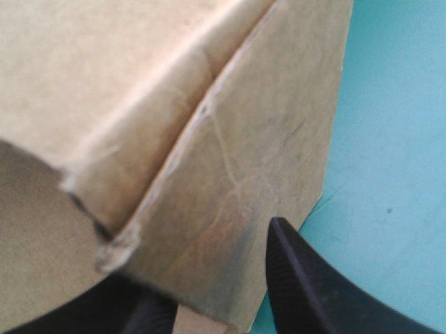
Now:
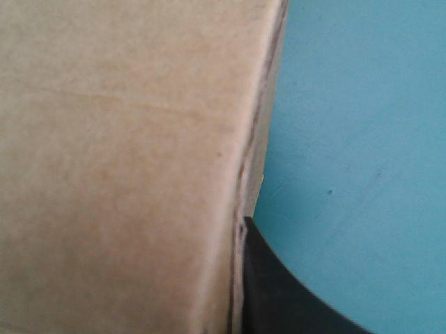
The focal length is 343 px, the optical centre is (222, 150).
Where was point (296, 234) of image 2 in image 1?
[346, 257]
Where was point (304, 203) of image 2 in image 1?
[357, 221]
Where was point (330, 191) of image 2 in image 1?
[389, 210]
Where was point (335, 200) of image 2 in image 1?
[396, 220]
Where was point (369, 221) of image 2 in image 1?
[440, 250]
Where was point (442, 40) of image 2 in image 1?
out of view
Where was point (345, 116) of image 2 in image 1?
[407, 131]
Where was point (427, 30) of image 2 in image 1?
out of view
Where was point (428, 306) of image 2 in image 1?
out of view
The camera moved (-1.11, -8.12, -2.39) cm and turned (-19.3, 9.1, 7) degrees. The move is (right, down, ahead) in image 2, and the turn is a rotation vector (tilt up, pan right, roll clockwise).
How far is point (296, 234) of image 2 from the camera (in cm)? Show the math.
Match in image 1: (346, 257)
Lens distortion: small
Corrected for the turn = (346, 257) rotated by (19.3, -9.1, -7) degrees = (288, 125)
Parallax in y = 125 - 234 = -109 px
Pixels from centre = 125 - 150 = -25 px
Depth = (focal length * move down - pixels from centre * move ahead) / parallax = (343 * (-8.12) - (-25) * (-2.39)) / (-109) = (-2785.16 - 59.75) / (-109) = -2844.91 / (-109) = 26.1 cm
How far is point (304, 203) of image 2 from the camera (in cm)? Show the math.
Match in image 1: (357, 221)
Lens distortion: small
Corrected for the turn = (357, 221) rotated by (19.3, -9.1, -7) degrees = (297, 91)
Parallax in y = 91 - 203 = -112 px
Pixels from centre = 91 - 150 = -59 px
Depth = (focal length * move down - pixels from centre * move ahead) / parallax = (343 * (-8.12) - (-59) * (-2.39)) / (-112) = (-2785.16 - 141.01) / (-112) = -2926.17 / (-112) = 26.1 cm
